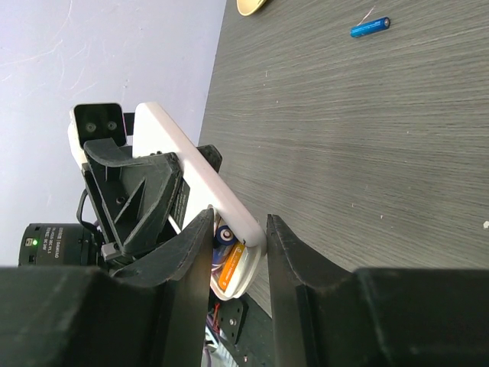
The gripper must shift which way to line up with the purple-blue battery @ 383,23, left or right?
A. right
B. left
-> A. right
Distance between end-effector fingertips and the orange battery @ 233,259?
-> 2.0 cm
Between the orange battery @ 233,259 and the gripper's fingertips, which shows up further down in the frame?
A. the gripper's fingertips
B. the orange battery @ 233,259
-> B. the orange battery @ 233,259
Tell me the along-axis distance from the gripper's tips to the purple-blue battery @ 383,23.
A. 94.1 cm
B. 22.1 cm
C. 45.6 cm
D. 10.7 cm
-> B. 22.1 cm
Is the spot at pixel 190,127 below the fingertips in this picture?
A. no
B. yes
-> A. no
